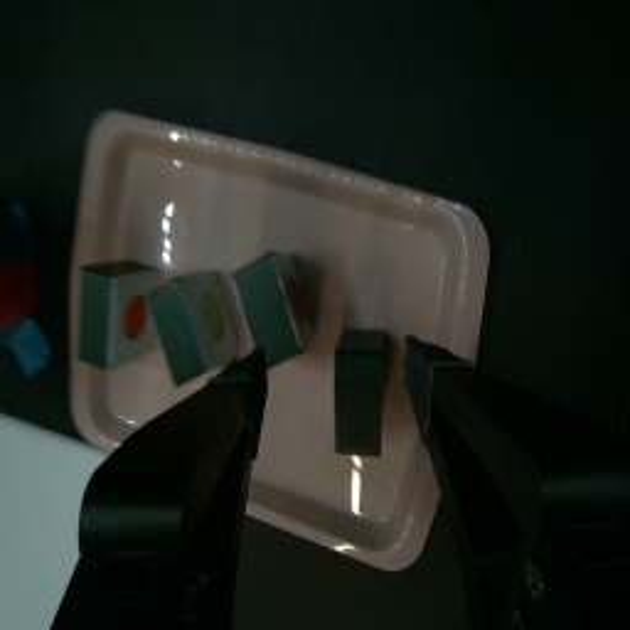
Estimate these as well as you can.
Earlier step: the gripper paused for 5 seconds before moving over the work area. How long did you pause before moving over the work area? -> I paused for 5 seconds.
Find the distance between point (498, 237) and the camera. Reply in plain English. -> The camera sees point (498, 237) at a depth of 20.7cm.
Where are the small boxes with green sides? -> In the pale pink tray
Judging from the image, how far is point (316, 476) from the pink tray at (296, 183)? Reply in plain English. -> The distance from point (316, 476) to the pink tray at (296, 183) is 13.2cm.
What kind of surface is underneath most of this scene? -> A dark, nearly black surface
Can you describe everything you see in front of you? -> A pale pinkish tray with rounded corners sits on a dark surface, holding four small box-shaped items, some with green sides and coloured ovals on them. My two black gripper fingers reach in from the bottom, on either side of one of the boxes. There are some blurry red and blue things at the left edge and a pale surface in the lower left corner, and the lighting is dim.
